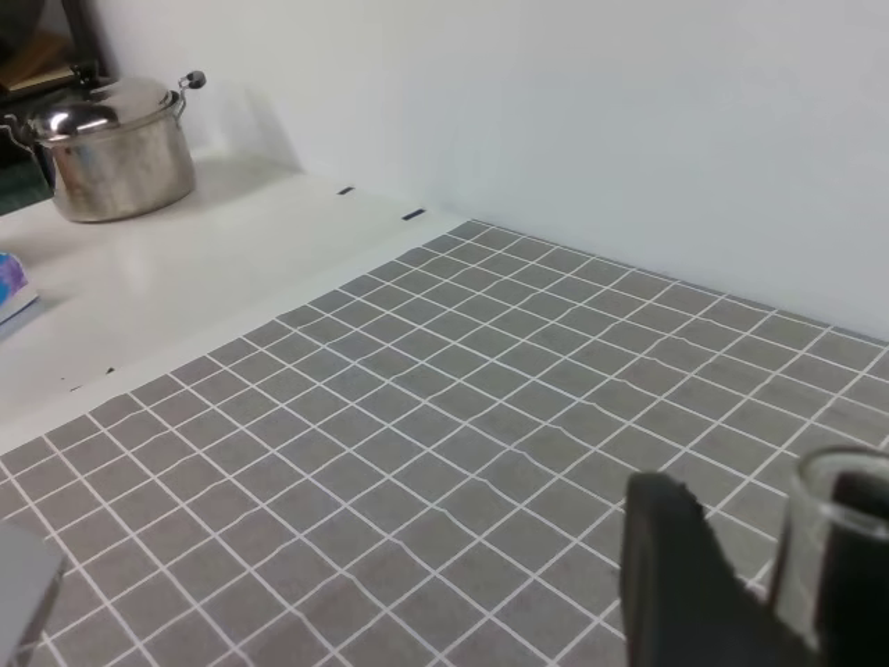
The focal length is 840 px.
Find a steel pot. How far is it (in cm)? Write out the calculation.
Location: (106, 142)
Edge pixels: (104, 81), (104, 221)
Size in pixels = 221 - 81 = 140 px
Actual size ≈ 19.3 cm
Depth = focal length × actual size / size in pixels = 840 × 19.3 / 140 = 115.8 cm
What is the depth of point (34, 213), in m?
1.239
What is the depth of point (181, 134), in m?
1.215
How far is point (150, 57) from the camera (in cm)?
146.1
